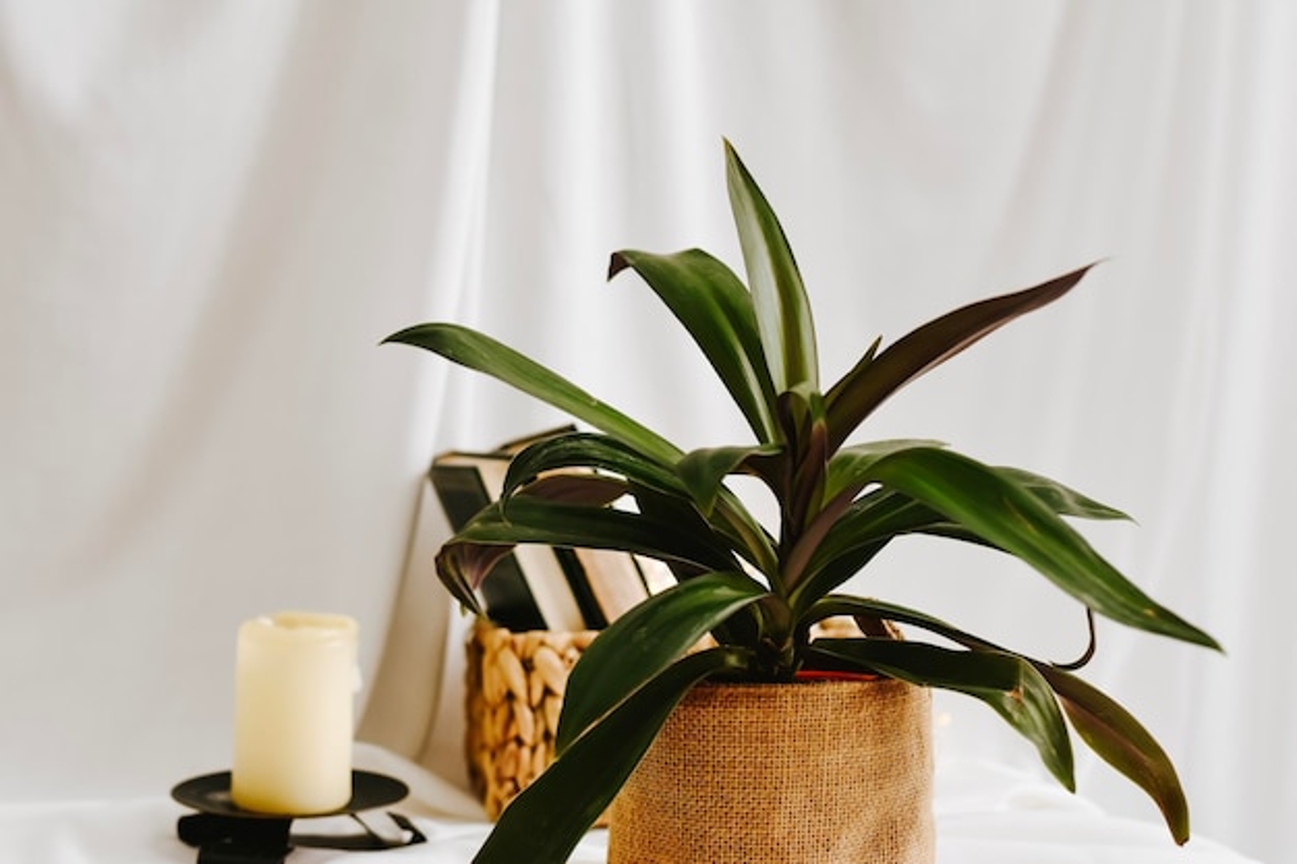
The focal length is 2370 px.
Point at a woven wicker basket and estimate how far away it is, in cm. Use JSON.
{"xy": [514, 705], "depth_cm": 152.4}
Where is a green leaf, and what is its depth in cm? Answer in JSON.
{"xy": [1028, 535], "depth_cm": 99.8}
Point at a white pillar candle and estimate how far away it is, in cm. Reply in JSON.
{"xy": [295, 713], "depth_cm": 142.5}
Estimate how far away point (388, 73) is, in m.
1.692
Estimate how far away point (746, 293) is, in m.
1.137
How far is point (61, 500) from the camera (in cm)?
163.2
